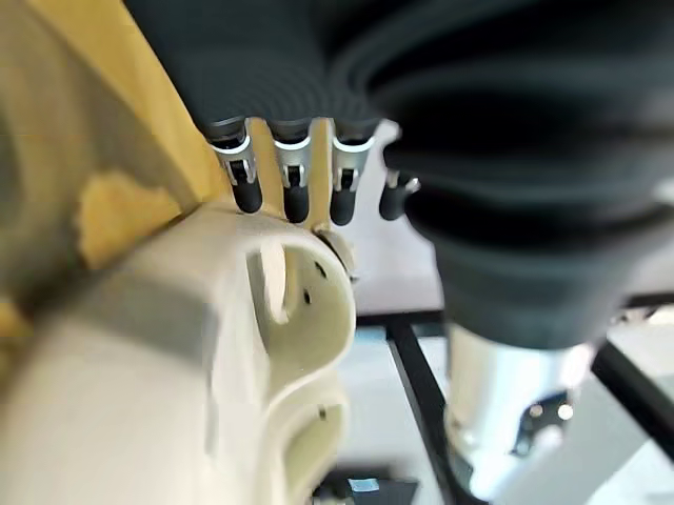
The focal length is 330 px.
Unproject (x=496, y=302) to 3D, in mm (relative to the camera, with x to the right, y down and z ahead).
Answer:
(31, 6, 67)

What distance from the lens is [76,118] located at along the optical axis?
122 millimetres

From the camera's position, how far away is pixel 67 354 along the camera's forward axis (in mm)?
101

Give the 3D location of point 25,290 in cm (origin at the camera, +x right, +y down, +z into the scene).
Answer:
(-9.8, 0.6, 9.9)

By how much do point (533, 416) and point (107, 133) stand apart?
0.186 metres

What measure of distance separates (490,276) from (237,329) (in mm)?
112

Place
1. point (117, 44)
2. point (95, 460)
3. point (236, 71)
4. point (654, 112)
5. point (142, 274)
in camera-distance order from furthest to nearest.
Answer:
point (117, 44) → point (142, 274) → point (95, 460) → point (236, 71) → point (654, 112)

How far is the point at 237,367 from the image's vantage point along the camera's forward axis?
0.454 feet

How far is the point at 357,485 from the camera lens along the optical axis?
0.788 feet

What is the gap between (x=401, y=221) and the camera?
0.325 meters

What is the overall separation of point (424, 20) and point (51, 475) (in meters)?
0.118

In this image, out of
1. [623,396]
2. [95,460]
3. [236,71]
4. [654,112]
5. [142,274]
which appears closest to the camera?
[654,112]

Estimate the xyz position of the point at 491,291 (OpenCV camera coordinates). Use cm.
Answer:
(2.9, 0.4, 6.5)

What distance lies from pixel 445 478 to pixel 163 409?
0.189m

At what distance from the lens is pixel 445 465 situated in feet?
0.720

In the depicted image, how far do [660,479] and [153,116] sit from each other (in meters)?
0.450

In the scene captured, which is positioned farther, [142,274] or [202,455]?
[142,274]

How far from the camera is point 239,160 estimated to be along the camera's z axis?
0.147m

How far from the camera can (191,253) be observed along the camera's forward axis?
14.0 centimetres

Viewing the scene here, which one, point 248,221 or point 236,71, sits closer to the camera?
point 236,71

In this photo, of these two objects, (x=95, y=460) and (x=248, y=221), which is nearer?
(x=95, y=460)

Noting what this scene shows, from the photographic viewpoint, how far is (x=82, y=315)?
10.7 centimetres

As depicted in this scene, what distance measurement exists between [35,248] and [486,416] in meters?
0.149
